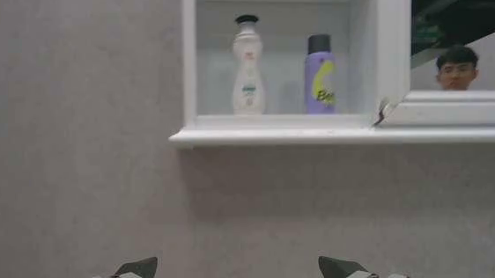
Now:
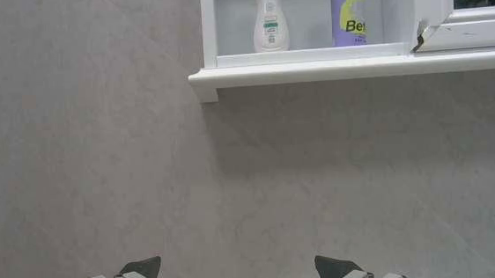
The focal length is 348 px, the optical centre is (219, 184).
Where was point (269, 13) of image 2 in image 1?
[248, 78]
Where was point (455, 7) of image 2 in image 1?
[411, 89]
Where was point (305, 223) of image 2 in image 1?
[270, 268]
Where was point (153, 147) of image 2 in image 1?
[128, 190]
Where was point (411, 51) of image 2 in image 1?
[373, 125]
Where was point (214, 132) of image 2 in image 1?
[189, 178]
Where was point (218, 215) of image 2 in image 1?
[189, 258]
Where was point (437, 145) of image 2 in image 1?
[390, 200]
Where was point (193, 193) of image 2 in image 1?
[165, 237]
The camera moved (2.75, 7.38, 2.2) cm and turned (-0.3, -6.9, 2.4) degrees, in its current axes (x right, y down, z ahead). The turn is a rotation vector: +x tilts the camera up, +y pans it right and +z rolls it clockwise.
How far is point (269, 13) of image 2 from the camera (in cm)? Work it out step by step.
In image 1: (248, 78)
Lens distortion: small
Without the rotation = (248, 78) rotated by (0.3, 6.9, -2.4) degrees = (286, 72)
Shift in y = 72 − 13 = 59 px
Pixels from centre = 72 − 184 = -112 px
Depth = (focal length × move down − pixels from centre × move ahead) / shift = (348 × 7.38 − (-112) × 2.2) / 59 = (2568.24 − (-246.4)) / 59 = 2814.64 / 59 = 47.7 cm
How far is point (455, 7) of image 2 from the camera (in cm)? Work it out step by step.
In image 1: (411, 89)
Lens distortion: small
Without the rotation = (411, 89) rotated by (0.3, 6.9, -2.4) degrees = (466, 70)
Shift in y = 70 − 7 = 63 px
Pixels from centre = 70 − 184 = -114 px
Depth = (focal length × move down − pixels from centre × move ahead) / shift = (348 × 7.38 − (-114) × 2.2) / 63 = (2568.24 − (-250.8)) / 63 = 2819.04 / 63 = 44.7 cm
